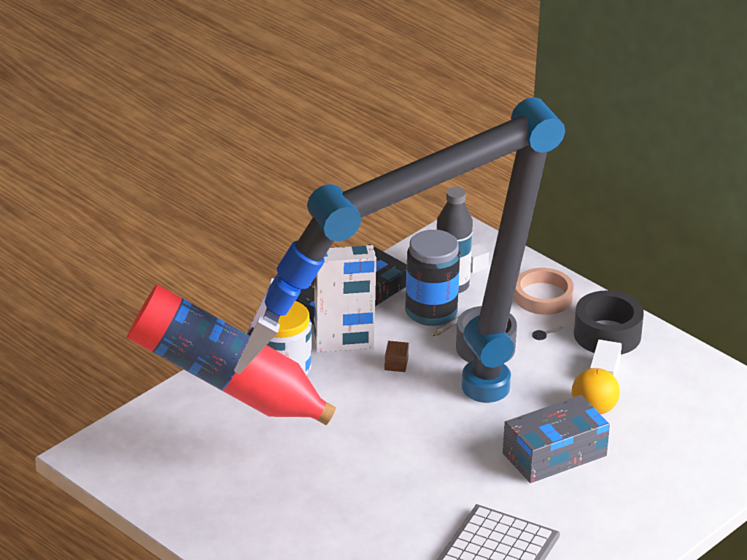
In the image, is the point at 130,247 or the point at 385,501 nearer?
the point at 385,501

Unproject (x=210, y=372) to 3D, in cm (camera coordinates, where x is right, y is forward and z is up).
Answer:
(-23.1, 357.5, -13.1)

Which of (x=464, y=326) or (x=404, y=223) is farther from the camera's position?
(x=404, y=223)

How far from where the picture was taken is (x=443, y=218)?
397.7 cm

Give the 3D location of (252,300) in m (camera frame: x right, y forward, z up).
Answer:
(-0.252, 5.265, -0.043)

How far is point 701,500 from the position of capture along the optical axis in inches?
143.68

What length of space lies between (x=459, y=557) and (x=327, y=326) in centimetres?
52.2

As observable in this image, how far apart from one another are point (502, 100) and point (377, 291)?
6.547 feet

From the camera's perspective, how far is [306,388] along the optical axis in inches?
141.89

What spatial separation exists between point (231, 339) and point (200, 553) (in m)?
0.304

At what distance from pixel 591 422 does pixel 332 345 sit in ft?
1.489

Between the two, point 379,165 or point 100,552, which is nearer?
point 100,552

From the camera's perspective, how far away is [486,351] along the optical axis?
376.0cm

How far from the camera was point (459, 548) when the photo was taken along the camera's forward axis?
3.532 meters

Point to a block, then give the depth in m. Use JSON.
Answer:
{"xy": [478, 258], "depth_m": 4.080}

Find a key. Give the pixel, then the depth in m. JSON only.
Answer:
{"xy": [543, 334], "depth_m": 3.958}

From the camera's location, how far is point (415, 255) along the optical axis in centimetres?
390.8

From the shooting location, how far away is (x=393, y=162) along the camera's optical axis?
5.699 meters

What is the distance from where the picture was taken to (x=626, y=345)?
12.854 ft
